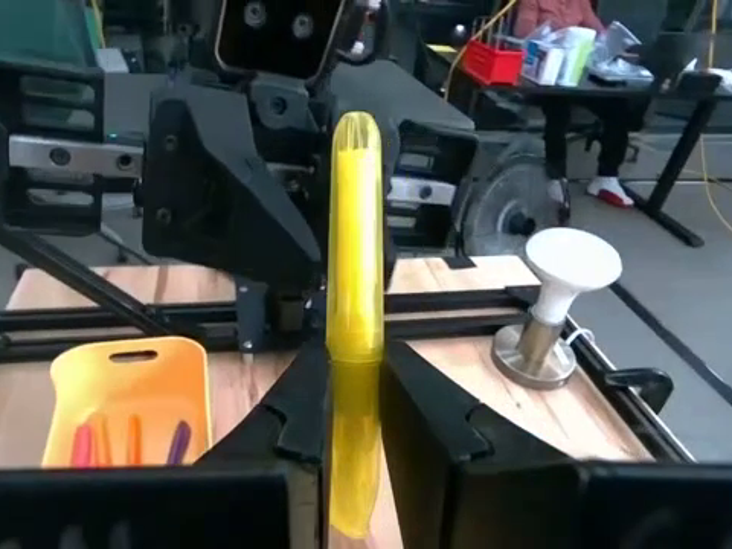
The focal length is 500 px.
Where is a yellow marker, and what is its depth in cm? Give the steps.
Pixel: (354, 295)
Endpoints: (327, 325), (382, 325)
Size in the image = 382 - 327 = 55 px
Real size ≈ 1.1 cm
Depth = focal length · real size / size in the image = 500 · 1.1 / 55 = 10.0 cm
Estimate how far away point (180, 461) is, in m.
0.474
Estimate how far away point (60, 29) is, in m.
2.144
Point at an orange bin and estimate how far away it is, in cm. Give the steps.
Pixel: (130, 383)
Endpoints: (56, 405), (208, 399)
Size in the image = √((208 - 56)² + (405 - 399)²) = 152 px
Real size ≈ 14.3 cm
Depth = focal length · real size / size in the image = 500 · 14.3 / 152 = 47.0 cm
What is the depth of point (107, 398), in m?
0.512
